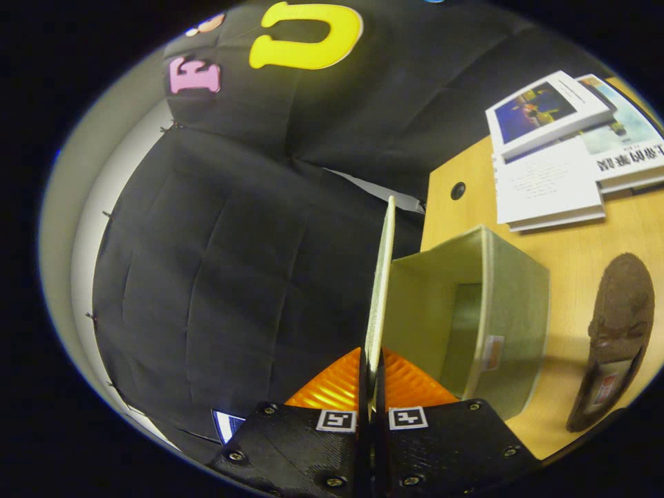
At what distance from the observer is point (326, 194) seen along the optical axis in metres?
0.959

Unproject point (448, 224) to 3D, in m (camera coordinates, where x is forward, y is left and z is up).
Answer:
(0.535, -0.301, 0.077)

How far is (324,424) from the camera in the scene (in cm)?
5.5

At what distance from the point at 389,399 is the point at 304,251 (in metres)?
0.840

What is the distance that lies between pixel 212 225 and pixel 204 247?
0.347 ft

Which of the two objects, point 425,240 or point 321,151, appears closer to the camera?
point 425,240

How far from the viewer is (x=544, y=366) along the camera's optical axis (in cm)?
16.0

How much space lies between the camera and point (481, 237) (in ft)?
0.690

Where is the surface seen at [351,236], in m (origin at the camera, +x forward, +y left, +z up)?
(0.951, -0.079, 0.062)

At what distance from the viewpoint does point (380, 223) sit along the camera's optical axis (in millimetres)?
992

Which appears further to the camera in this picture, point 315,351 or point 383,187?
point 383,187

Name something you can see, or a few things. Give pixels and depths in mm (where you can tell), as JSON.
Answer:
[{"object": "wooden table", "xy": [648, 228]}, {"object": "green storage box", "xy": [517, 303], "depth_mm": 175}]

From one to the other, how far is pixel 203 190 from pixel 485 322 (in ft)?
3.448

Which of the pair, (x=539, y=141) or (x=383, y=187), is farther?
(x=383, y=187)

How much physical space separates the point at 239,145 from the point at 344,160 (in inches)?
19.90

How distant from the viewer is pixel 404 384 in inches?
3.38

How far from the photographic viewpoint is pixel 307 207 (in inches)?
36.77

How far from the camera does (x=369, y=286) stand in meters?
0.927
